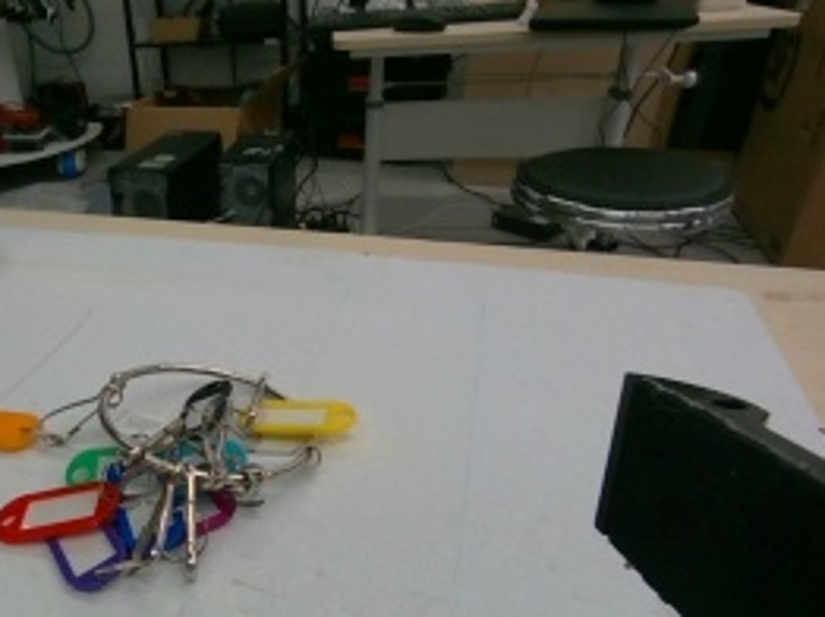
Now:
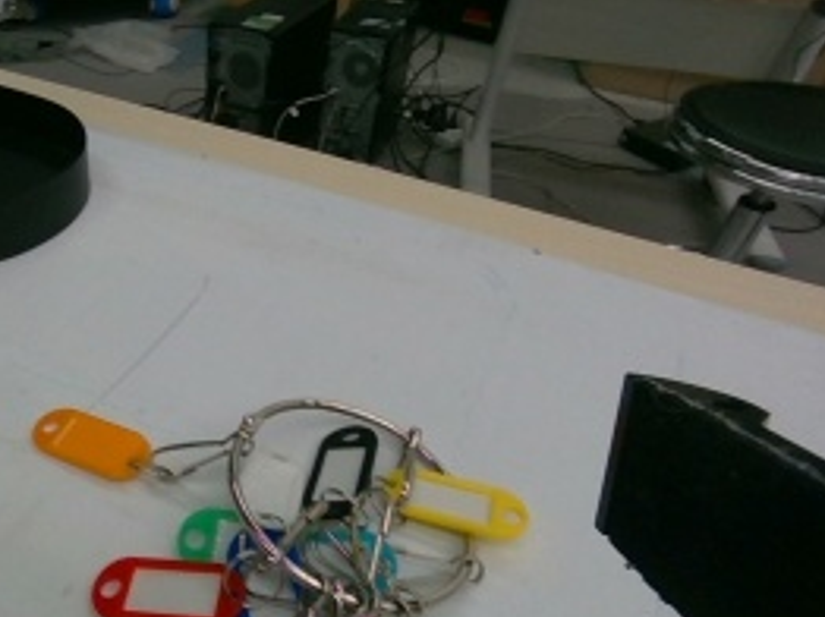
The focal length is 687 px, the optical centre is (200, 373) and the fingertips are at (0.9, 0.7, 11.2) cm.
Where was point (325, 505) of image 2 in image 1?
[188, 431]
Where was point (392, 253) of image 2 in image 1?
[245, 270]
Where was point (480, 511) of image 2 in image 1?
[318, 418]
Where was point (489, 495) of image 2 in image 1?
[326, 408]
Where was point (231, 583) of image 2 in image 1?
[107, 490]
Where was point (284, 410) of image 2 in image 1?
[146, 374]
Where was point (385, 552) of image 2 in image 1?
[234, 448]
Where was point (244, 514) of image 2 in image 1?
[111, 434]
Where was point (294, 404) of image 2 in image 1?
[157, 368]
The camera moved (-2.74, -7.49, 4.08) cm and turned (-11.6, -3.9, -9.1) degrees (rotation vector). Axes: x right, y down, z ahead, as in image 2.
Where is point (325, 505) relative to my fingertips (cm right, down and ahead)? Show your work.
Same point in image 1: (188, 431)
Lens distortion: small
Without the rotation = (188, 431) rotated by (11.6, 3.9, 9.1) degrees = (237, 293)
Parallax in y = 293 − 505 = -212 px
Pixels from centre = 293 − 373 = -80 px
Depth = (focal length × move down − pixels from centre × move ahead) / parallax = (687 × (-7.49) − (-80) × 4.08) / (-212) = (-5145.63 − (-326.4)) / (-212) = -4819.23 / (-212) = 22.7 cm
Right of the camera = (x − centre x) × depth / focal length = (325 − 200) × 22.7 / 687 = 4.1 cm
Down from the camera = (y − centre y) × depth / focal length = (505 − 373) × 22.7 / 687 = 4.4 cm
Offset = (right, down, depth) − fingertips = (4.1, 4.4, 22.7) − (0.9, 0.7, 11.2) = (3.2, 3.7, 11.5) cm
Would the fingertips close on that exact spot? no
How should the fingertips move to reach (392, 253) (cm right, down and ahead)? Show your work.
Same point in image 1: (245, 270)
Lens distortion: small
Without the rotation = (245, 270) rotated by (11.6, 3.9, 9.1) degrees = (324, 133)
Parallax in y = 133 − 253 = -120 px
Pixels from centre = 133 − 373 = -240 px
Depth = (focal length × move down − pixels from centre × move ahead) / parallax = (687 × (-7.49) − (-240) × 4.08) / (-120) = (-5145.63 − (-979.2)) / (-120) = -4166.43 / (-120) = 34.7 cm
Right of the camera = (x − centre x) × depth / focal length = (392 − 200) × 34.7 / 687 = 9.7 cm
Down from the camera = (y − centre y) × depth / focal length = (253 − 373) × 34.7 / 687 = -6.1 cm
Offset = (right, down, depth) − fingertips = (9.7, -6.1, 34.7) − (0.9, 0.7, 11.2) = (8.8, -6.8, 23.5) cm
Would the fingertips close on that exact spot? no
